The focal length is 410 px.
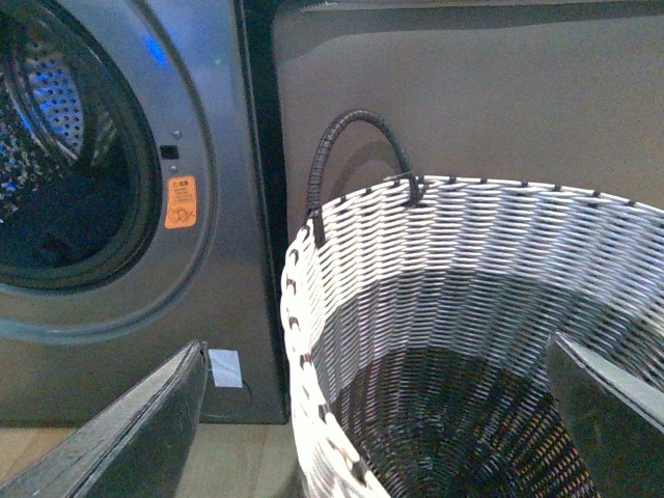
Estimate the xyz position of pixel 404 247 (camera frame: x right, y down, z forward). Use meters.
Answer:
(0.067, -0.006, 0.389)

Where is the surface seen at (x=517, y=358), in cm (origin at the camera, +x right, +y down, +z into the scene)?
(20.1, 11.4, 44.7)

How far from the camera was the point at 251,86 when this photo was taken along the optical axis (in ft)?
1.10

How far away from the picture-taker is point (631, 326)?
375 millimetres

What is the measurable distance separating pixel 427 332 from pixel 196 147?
0.981ft

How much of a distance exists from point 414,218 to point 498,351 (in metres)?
0.19

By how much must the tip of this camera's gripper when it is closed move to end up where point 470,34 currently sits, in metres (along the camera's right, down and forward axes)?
(0.084, -0.169, 0.174)

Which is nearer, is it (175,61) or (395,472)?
(175,61)

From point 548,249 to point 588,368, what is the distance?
314 millimetres

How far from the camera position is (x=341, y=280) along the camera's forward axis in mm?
393

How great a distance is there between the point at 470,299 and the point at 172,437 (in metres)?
0.38

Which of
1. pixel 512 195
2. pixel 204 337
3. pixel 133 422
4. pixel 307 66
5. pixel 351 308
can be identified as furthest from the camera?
pixel 204 337

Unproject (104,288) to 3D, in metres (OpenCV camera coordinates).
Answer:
(-0.259, 0.040, 0.465)

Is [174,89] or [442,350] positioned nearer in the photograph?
[174,89]

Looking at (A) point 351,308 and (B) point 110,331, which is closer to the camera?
(A) point 351,308

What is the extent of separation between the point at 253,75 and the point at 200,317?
0.871ft

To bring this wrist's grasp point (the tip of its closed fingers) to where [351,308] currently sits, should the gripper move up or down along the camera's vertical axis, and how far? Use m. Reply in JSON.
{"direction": "down", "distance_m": 0.032}

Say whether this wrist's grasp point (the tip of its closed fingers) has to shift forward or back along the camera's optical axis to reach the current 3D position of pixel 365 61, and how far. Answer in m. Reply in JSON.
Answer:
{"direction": "forward", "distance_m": 0.187}

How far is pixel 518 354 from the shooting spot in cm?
44.4

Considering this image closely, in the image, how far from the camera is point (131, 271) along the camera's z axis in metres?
0.45

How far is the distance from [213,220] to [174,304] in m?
0.12

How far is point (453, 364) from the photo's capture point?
18.54 inches

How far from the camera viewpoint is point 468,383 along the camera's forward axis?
48.5cm

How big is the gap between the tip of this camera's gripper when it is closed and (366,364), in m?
0.37

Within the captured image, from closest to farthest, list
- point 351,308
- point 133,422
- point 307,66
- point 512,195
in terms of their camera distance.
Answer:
point 133,422, point 307,66, point 512,195, point 351,308

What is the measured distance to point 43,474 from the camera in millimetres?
60

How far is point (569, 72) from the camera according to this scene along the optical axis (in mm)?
284
